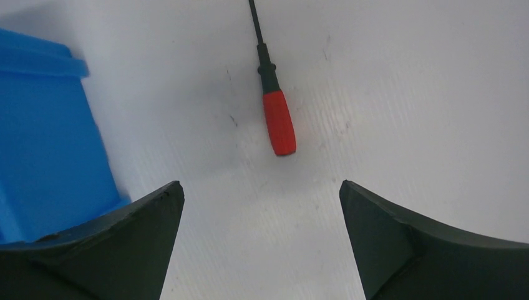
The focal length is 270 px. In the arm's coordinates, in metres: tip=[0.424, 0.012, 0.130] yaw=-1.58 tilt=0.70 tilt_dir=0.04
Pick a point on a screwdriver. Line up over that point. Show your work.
Screwdriver: at (280, 126)
Spot straight below the gripper: (269, 149)
Gap right in the picture ≈ 0.010 m
Gap up in the picture ≈ 0.024 m
Picture right, in the arm's axes = (cos(yaw), sin(yaw)) = (cos(-1.58), sin(-1.58)) = (-0.009, -1.000)
Picture up, in the arm's axes = (-sin(yaw), cos(yaw)) = (1.000, -0.009)
Move = gap right × picture right + gap up × picture up = 0.010 × (-0.009, -1.000) + 0.024 × (1.000, -0.009) = (0.024, -0.010) m
Goal = tip + move = (0.424, 0.012) + (0.024, -0.010) = (0.448, 0.002) m
Distance to move = √(0.024² + (-0.010)²) = 0.026 m
Lined up to begin with (within 0.02 m)? 0.026 ≥ 0.02, so no
